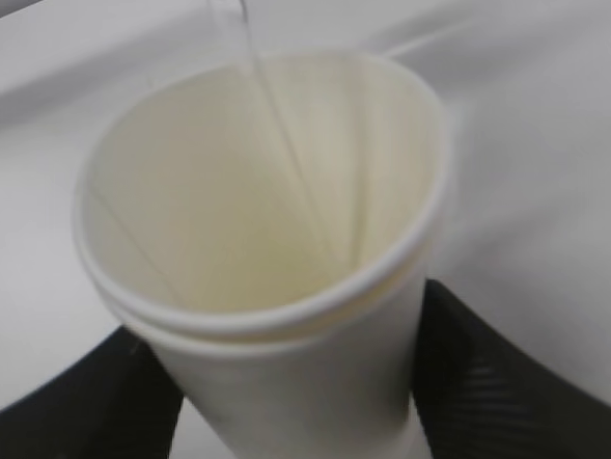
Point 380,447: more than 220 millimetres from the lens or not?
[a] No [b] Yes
a

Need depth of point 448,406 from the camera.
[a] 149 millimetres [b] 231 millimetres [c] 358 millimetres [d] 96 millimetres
d

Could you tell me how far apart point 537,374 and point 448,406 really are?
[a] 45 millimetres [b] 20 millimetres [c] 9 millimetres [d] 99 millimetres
b

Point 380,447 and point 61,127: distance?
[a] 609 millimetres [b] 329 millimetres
b

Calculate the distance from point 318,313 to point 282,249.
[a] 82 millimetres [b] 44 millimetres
a

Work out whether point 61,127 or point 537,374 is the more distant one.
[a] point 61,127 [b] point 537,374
a

